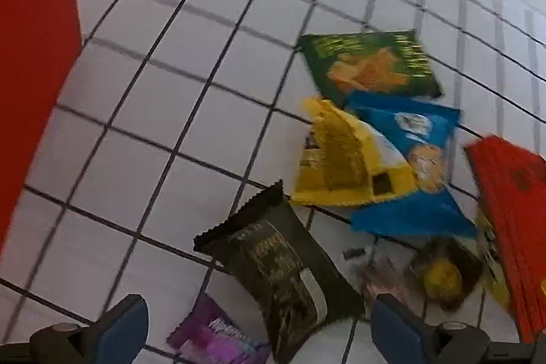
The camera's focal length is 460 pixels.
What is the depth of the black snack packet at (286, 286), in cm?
19.9
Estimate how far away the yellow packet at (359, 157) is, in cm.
22.1
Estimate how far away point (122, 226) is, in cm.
20.8
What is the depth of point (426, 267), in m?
0.214
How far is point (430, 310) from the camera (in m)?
0.225
